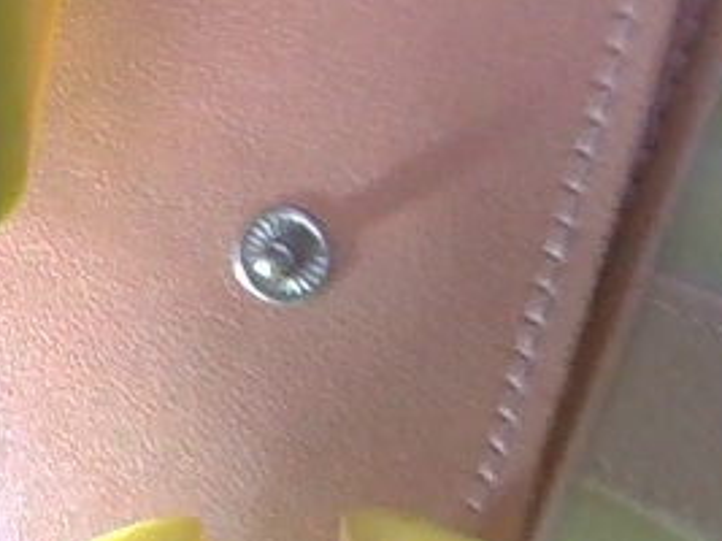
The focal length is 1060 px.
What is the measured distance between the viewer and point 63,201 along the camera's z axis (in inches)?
4.04

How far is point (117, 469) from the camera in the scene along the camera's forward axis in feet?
0.34

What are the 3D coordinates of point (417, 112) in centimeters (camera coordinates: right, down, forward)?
(0.5, -1.4, 9.0)

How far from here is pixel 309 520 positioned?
0.10m

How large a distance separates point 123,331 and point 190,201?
0.050 feet

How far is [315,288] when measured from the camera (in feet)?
0.31

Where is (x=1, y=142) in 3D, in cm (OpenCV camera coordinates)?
(-2.8, -1.0, 7.8)

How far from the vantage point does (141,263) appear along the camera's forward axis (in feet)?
0.33

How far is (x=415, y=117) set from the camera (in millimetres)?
90

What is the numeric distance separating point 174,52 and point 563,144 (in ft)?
0.12

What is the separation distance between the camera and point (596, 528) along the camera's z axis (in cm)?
10.6

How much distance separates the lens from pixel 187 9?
0.09 m

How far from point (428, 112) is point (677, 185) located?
0.081 ft

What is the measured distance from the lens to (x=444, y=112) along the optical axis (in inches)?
3.51

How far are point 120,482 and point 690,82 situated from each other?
6.5cm

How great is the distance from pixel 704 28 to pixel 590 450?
0.04 meters

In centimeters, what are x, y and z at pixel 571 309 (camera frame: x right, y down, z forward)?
(1.7, 0.3, 9.0)
